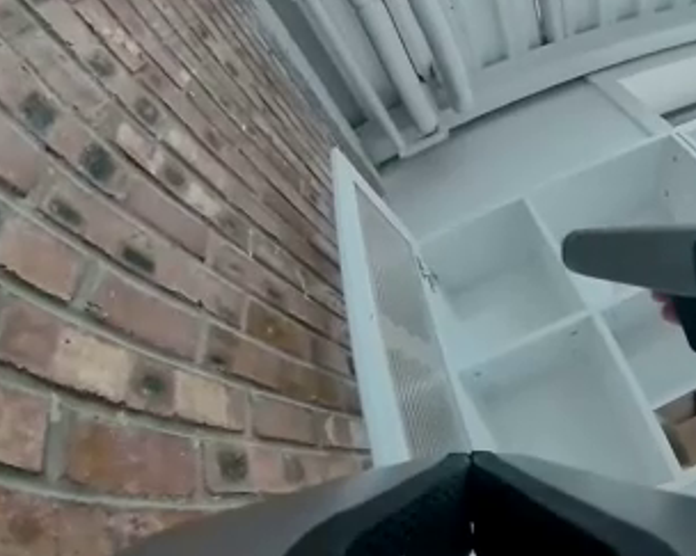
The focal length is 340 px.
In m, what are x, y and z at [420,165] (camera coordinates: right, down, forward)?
(0.283, -0.474, 1.402)

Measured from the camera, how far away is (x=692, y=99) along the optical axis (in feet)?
3.511

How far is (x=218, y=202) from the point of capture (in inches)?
18.18

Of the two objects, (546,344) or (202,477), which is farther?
(546,344)

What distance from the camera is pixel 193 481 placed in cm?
26.8

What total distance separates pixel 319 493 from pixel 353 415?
1.492 feet

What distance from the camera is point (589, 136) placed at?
102.9 cm

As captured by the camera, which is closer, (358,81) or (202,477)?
(202,477)

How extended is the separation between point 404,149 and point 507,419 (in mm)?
977

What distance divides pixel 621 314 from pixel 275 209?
64.0 centimetres

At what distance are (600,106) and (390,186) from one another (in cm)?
94.7

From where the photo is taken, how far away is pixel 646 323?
54.1 cm

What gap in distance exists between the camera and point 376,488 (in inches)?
3.27

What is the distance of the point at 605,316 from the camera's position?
486 millimetres

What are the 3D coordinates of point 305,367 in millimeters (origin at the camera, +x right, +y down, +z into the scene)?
(-60, 119, 475)

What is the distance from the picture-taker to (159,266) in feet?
1.118

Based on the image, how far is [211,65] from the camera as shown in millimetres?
562

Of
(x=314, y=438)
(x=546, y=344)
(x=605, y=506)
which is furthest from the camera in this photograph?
(x=546, y=344)

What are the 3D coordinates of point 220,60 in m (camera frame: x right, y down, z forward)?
(-0.249, -0.383, 0.595)

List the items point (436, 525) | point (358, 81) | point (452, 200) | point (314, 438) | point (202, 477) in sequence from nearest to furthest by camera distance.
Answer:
point (436, 525)
point (202, 477)
point (314, 438)
point (358, 81)
point (452, 200)

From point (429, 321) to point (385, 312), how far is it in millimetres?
165

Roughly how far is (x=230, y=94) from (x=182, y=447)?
0.548 m

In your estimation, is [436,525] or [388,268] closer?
[436,525]
